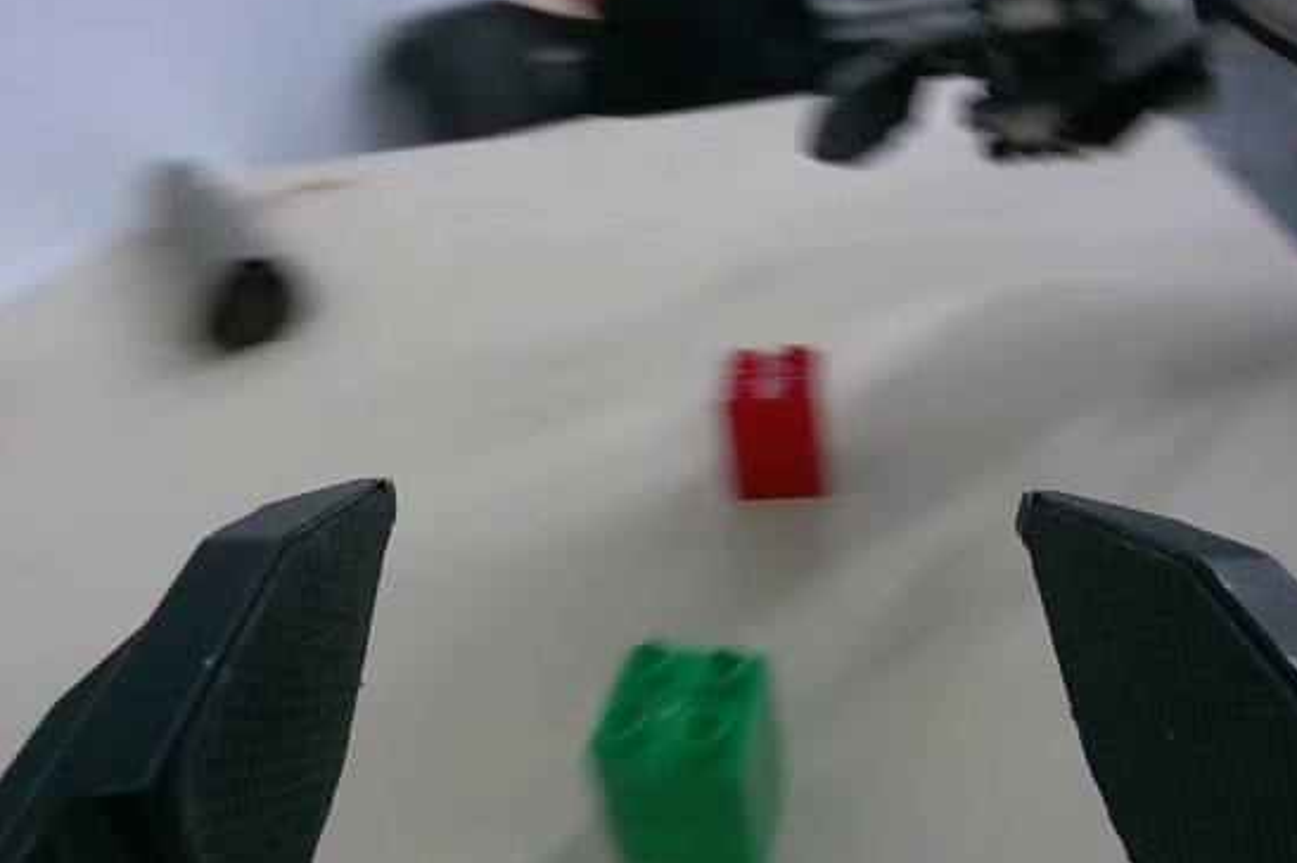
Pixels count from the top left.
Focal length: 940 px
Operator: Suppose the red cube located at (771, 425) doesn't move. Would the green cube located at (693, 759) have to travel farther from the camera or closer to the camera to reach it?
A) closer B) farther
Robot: B) farther
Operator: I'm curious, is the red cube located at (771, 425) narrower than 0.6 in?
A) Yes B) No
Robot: B) No
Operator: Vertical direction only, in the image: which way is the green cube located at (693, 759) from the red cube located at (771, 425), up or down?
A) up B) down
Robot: B) down
